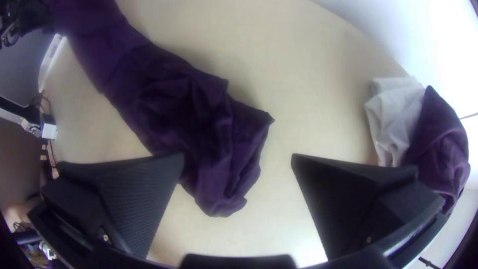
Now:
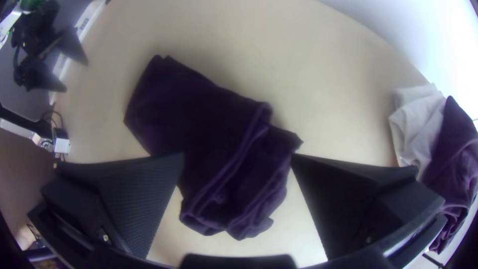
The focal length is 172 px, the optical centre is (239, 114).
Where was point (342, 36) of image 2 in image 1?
[320, 29]
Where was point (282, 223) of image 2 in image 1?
[258, 205]
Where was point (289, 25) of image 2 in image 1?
[269, 18]
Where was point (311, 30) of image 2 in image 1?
[290, 23]
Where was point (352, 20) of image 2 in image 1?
[332, 15]
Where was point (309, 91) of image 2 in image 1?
[285, 77]
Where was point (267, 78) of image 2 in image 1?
[245, 65]
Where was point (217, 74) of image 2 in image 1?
[199, 61]
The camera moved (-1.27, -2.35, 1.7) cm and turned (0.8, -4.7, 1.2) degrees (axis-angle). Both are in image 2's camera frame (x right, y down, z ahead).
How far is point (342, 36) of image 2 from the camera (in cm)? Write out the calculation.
In image 1: (320, 29)
Lens distortion: too large to triangulate
Depth by eye ≈ 25.5 cm
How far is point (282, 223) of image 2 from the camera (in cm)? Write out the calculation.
In image 1: (258, 205)
Lens distortion: too large to triangulate
Depth by eye ≈ 22.1 cm
